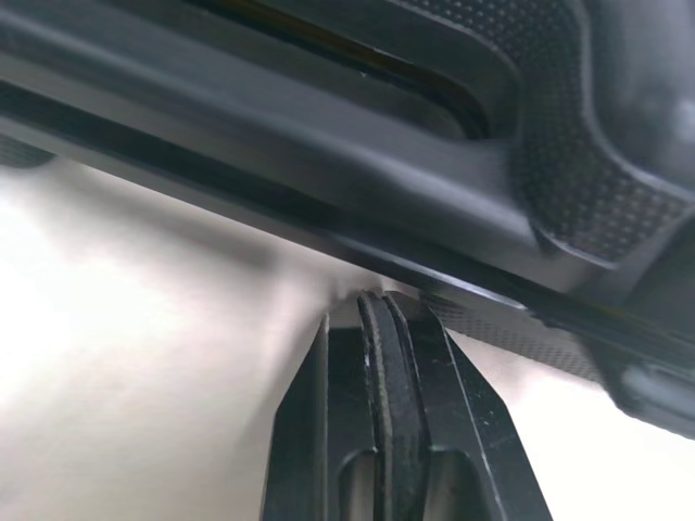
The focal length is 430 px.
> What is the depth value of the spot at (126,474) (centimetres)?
7.8
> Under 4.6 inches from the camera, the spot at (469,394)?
yes
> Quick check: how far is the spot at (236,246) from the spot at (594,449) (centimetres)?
9.6
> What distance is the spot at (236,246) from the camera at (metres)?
0.097
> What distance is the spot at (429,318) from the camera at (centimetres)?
7.3
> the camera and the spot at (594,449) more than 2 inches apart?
yes
